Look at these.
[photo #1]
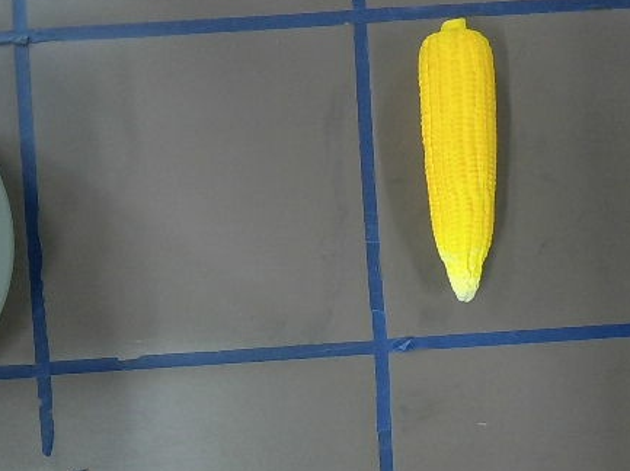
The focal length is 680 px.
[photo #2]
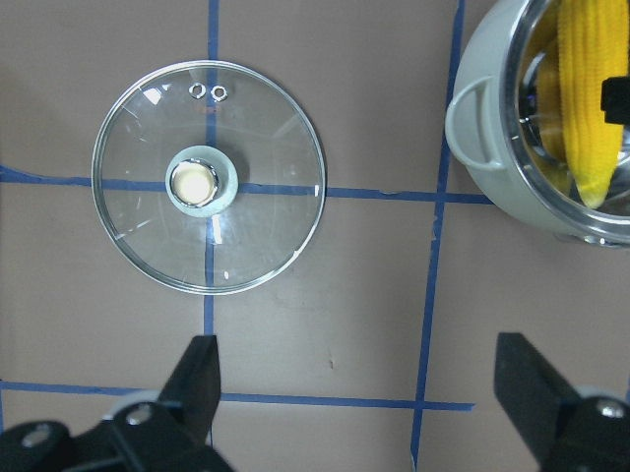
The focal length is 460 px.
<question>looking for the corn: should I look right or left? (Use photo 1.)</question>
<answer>right</answer>
